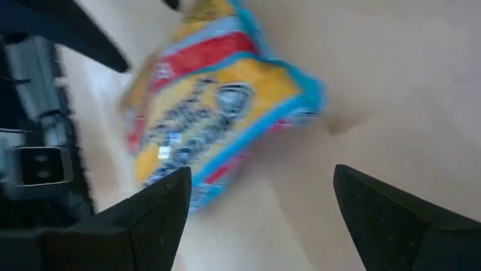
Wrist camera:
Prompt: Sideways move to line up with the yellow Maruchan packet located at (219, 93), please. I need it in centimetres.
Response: left by 2.1 centimetres

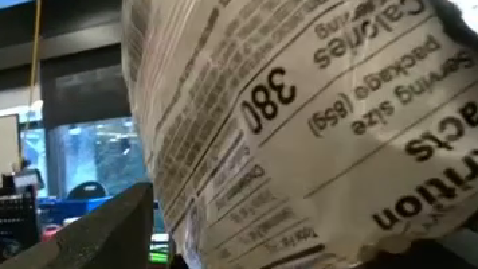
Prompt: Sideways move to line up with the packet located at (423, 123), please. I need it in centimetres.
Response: right by 2.3 centimetres

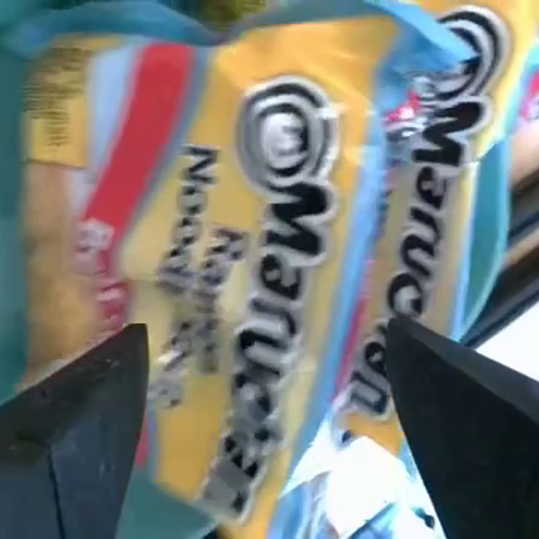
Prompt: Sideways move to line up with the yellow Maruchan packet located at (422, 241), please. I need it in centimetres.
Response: right by 4.0 centimetres

